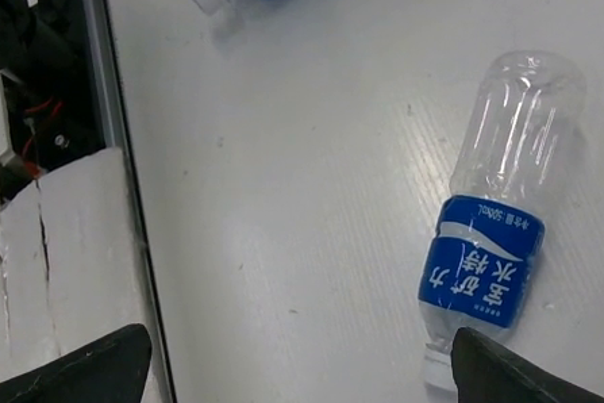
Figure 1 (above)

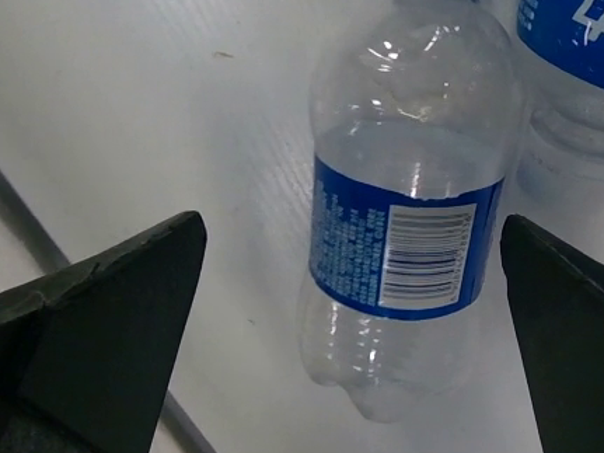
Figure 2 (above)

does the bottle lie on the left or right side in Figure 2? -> right
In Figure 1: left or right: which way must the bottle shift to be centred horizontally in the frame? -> left
